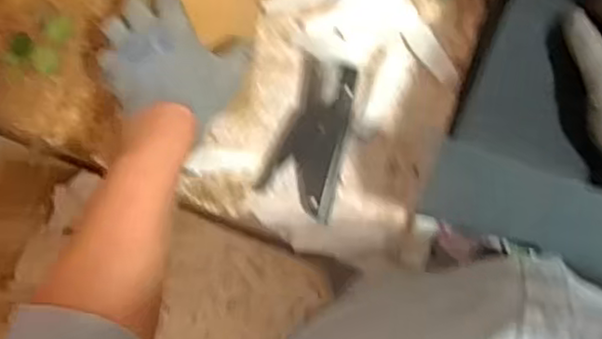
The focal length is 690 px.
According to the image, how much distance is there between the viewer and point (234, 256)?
132.8 cm

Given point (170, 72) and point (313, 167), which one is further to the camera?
point (313, 167)

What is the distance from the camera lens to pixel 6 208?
1305 millimetres

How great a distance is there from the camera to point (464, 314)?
0.373 meters

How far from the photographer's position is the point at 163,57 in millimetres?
542

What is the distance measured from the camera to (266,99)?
68.7 centimetres

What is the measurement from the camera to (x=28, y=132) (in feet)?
2.353

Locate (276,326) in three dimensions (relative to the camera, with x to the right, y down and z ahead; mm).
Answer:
(-44, 294, 1312)

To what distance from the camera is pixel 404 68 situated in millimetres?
654

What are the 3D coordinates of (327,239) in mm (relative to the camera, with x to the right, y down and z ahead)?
(26, 66, 653)

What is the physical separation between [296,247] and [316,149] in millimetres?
95

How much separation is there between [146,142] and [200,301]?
33.90 inches

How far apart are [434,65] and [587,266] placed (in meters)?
0.230

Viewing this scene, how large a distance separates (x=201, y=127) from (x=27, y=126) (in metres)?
0.272

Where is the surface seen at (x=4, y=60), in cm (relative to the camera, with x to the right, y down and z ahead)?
(-31.1, -11.5, 72.5)

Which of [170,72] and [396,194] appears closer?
[170,72]

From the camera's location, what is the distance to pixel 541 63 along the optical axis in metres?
0.534

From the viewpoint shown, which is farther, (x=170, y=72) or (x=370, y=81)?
(x=370, y=81)

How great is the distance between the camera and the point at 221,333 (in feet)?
4.341

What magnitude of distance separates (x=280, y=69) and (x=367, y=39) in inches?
3.70

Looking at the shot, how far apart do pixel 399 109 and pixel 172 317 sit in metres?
0.807
